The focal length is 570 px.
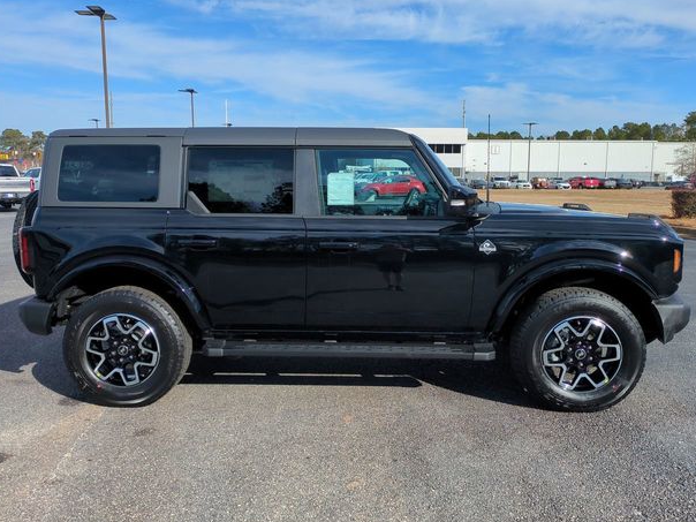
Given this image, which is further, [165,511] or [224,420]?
[224,420]

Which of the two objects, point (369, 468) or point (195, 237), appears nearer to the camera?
point (369, 468)

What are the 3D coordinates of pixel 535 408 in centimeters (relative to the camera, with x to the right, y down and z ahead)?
(129, 102, 389)

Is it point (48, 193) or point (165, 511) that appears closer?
point (165, 511)

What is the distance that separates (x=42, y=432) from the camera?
3545mm

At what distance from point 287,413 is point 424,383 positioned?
45.4 inches

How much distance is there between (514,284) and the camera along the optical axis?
148 inches

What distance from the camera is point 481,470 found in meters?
3.07

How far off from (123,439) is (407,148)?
2599 mm

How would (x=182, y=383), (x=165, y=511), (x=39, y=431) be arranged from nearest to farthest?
(x=165, y=511), (x=39, y=431), (x=182, y=383)

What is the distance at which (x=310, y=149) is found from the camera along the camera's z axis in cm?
389

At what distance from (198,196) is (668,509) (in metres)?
3.27

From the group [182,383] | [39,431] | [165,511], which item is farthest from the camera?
[182,383]

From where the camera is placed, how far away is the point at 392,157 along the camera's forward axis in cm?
390

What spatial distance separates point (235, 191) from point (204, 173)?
256 millimetres

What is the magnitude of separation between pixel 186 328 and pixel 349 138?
5.82ft

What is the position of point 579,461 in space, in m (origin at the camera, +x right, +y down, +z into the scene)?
(1.30, 1.12, 3.16)

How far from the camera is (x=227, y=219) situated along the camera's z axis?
384cm

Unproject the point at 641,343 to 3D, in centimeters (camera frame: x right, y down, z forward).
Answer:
(193, 55, 370)

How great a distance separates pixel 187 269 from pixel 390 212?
1431mm

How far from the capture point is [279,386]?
14.1 feet

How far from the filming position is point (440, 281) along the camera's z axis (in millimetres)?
3785

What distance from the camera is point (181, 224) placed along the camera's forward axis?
382cm
